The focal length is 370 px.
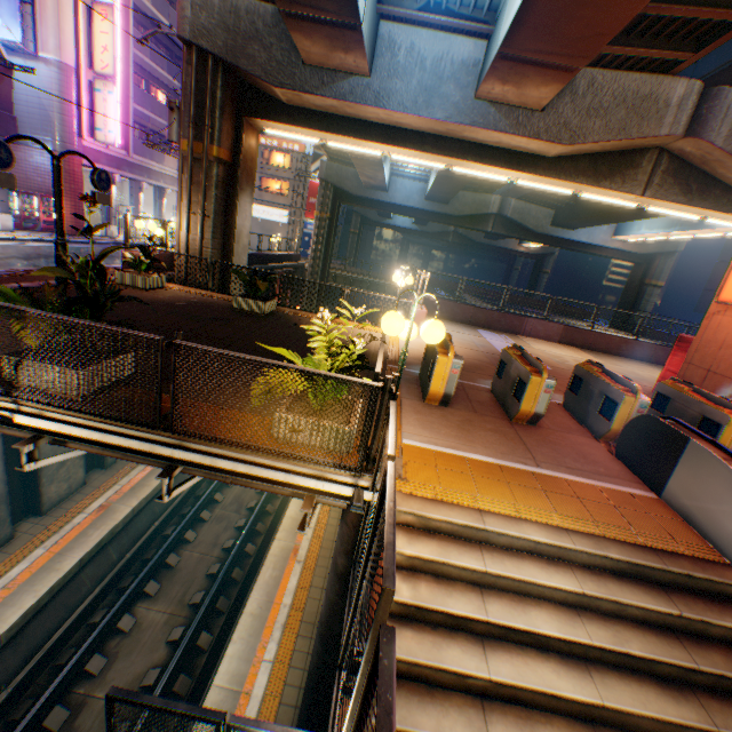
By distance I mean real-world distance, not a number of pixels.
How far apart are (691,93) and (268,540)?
1941 centimetres

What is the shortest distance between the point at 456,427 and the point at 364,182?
28641mm

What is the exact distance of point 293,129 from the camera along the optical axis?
13.5 meters

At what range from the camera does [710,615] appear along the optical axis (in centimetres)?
380

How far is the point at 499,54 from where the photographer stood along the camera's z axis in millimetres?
8891

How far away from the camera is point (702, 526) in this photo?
4.70 m

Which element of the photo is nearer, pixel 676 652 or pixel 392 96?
pixel 676 652

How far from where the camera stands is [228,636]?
9.67 meters

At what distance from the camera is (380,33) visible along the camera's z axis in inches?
433

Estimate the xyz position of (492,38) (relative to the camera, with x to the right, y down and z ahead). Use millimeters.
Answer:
(3448, -8939, 9984)

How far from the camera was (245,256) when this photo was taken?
621 inches

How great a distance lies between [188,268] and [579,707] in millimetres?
15255

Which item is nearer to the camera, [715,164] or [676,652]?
[676,652]

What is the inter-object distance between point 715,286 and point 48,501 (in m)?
55.4

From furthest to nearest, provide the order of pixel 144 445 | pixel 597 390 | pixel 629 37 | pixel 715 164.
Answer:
pixel 715 164 > pixel 629 37 > pixel 597 390 > pixel 144 445

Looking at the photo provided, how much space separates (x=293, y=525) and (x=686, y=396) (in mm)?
10996

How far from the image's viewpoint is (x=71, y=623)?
9055mm

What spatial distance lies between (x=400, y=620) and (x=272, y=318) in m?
9.44

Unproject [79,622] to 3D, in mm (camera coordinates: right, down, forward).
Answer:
(-7272, 6517, 9289)

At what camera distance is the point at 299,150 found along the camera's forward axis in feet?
140

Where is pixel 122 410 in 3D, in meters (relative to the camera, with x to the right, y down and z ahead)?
(-2.93, 0.53, 4.42)

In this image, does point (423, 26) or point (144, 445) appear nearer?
point (144, 445)

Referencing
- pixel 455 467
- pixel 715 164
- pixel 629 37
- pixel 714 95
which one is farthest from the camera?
pixel 715 164
